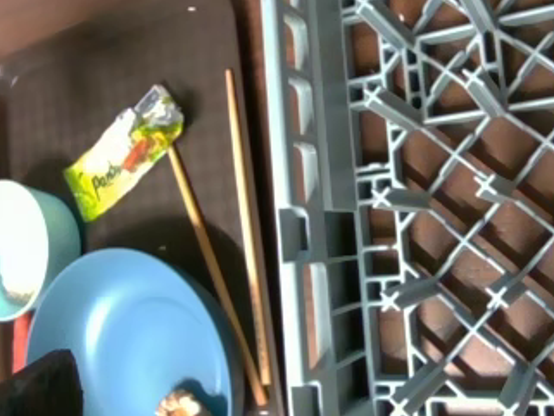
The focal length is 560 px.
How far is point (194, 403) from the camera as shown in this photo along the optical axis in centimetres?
43.3

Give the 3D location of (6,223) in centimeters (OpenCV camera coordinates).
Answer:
(-24.8, 1.4, 53.8)

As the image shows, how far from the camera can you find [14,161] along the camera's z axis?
1.867 feet

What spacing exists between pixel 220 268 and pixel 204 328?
4.8cm

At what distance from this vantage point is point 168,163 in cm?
47.1

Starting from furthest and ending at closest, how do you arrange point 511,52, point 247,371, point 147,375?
point 147,375, point 247,371, point 511,52

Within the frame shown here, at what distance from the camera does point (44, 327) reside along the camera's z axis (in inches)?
18.59

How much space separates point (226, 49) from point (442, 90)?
0.591 ft

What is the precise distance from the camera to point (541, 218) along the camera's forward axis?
31.1cm

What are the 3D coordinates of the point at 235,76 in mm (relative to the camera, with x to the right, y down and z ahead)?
(-31, -102, 435)

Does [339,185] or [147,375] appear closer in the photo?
[339,185]

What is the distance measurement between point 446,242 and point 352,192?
6.9 cm

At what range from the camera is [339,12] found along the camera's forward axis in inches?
14.99

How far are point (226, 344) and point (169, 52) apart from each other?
0.24 meters

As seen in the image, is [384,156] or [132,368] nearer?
[384,156]

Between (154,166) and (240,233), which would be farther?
(154,166)

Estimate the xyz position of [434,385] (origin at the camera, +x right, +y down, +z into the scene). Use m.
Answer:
(0.092, 0.103, 0.322)

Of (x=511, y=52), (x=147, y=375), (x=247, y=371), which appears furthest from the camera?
(x=147, y=375)

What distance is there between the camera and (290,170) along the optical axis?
12.16 inches

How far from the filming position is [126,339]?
0.48 meters

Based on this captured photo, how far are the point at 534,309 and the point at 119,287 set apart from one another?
12.48 inches

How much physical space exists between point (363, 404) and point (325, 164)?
154 mm

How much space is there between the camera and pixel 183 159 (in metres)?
0.46
